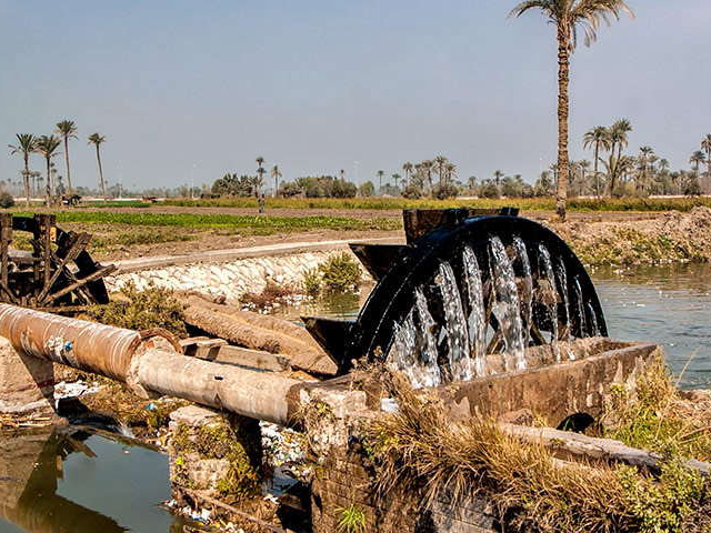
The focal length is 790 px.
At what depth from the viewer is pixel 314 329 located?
7700 millimetres

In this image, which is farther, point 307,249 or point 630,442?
point 307,249

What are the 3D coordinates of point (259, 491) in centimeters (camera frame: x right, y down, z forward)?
(-91, 211, 734)

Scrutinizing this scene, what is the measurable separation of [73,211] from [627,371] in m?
61.5

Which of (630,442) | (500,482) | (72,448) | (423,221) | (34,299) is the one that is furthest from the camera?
(34,299)

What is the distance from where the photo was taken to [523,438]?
16.8ft

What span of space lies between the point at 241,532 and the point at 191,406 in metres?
1.31

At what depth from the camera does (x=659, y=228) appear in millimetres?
37819

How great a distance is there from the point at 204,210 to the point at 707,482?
67117 millimetres

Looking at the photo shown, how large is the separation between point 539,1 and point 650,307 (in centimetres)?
1928

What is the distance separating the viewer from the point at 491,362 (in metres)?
7.44

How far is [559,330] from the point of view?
358 inches

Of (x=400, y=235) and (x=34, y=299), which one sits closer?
(x=34, y=299)

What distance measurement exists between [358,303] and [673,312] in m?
8.59

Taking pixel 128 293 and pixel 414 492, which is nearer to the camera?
pixel 414 492

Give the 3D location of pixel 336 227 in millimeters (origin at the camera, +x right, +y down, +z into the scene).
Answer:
(-1118, -2178, 43620)

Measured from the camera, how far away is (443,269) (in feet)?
23.3

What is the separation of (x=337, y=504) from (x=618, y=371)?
3.64 meters

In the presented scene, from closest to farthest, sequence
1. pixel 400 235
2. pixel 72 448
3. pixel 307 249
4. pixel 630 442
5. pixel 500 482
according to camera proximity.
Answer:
pixel 500 482, pixel 630 442, pixel 72 448, pixel 307 249, pixel 400 235

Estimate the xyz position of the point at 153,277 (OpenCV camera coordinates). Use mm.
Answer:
(-5809, 307, 22252)

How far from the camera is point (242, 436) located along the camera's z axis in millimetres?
7239

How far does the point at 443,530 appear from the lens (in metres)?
5.10

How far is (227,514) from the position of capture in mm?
7022
